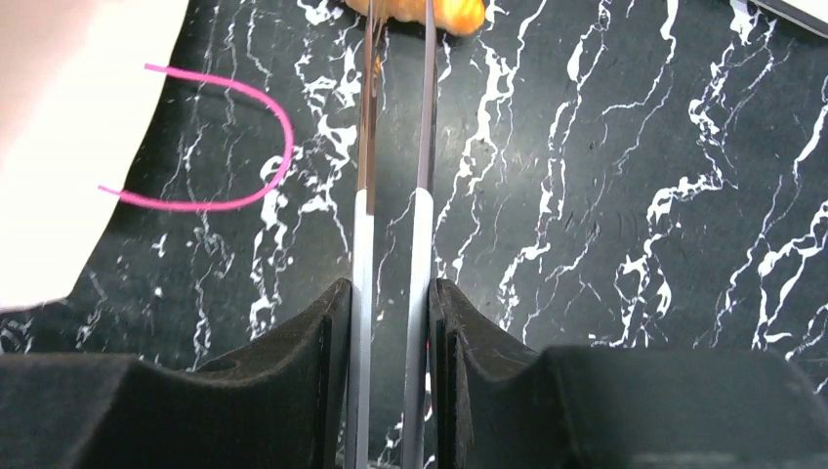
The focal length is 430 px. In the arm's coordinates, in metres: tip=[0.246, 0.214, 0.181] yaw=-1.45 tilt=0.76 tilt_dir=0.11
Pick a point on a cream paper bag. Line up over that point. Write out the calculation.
Cream paper bag: at (78, 88)
Spot straight below the gripper: (394, 235)
Error right in the picture ~ -0.183 m
Error up in the picture ~ 0.092 m
Picture right, in the arm's axes = (cos(yaw), sin(yaw)) = (cos(-1.45), sin(-1.45)) = (0.121, -0.993)
Picture up, in the arm's axes = (-sin(yaw), cos(yaw)) = (0.993, 0.121)
Move = error right * picture right + error up * picture up = -0.183 * (0.121, -0.993) + 0.092 * (0.993, 0.121) = (0.069, 0.193) m
Target = tip + move = (0.246, 0.214) + (0.069, 0.193) = (0.315, 0.407) m
Distance to move = sqrt(0.069**2 + 0.193**2) = 0.205 m
Lined up already (within 0.02 m)? 0.205 >= 0.02, so no
